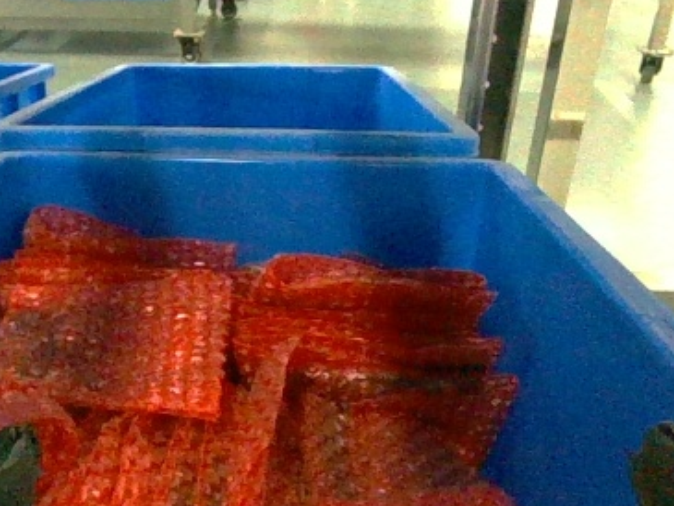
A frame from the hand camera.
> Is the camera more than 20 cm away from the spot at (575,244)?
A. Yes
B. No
A
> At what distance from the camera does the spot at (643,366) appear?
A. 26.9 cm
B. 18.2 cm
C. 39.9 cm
A
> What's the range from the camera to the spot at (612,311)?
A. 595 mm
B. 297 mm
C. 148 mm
B
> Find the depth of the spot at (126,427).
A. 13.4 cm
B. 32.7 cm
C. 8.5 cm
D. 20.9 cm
B
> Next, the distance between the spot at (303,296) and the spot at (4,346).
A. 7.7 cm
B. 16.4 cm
B
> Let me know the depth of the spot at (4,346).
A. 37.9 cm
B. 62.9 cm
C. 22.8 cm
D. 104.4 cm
A
